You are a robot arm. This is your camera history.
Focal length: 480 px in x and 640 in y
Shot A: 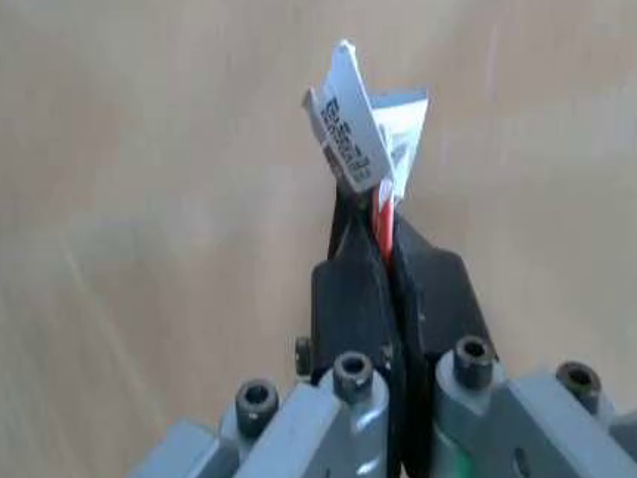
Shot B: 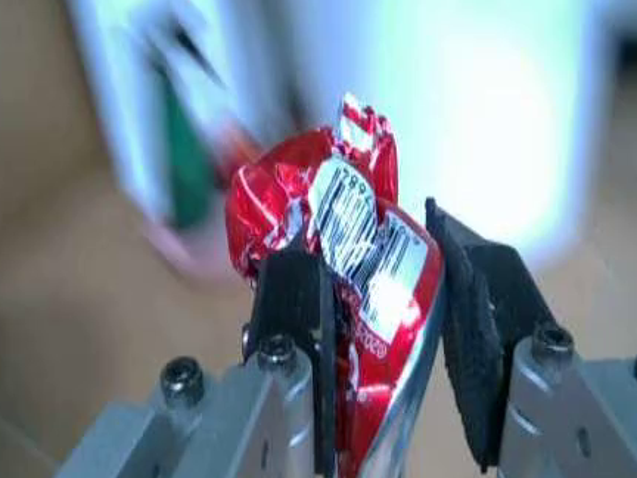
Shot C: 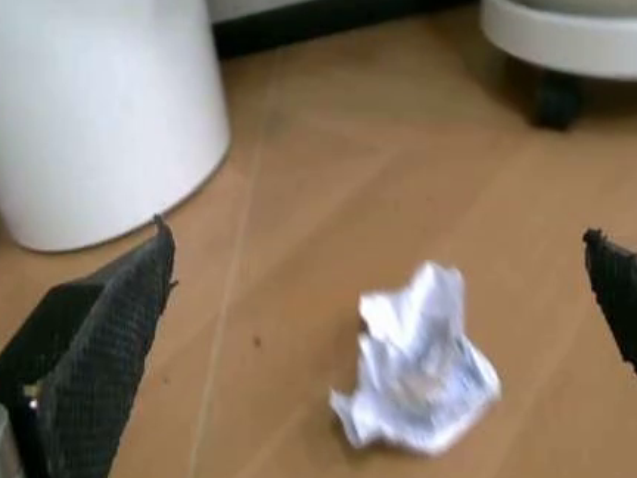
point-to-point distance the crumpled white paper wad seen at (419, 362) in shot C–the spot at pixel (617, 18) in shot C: 39.6 cm
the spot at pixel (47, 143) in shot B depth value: 71.1 cm
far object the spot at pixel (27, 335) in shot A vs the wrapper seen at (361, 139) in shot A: the spot at pixel (27, 335) in shot A
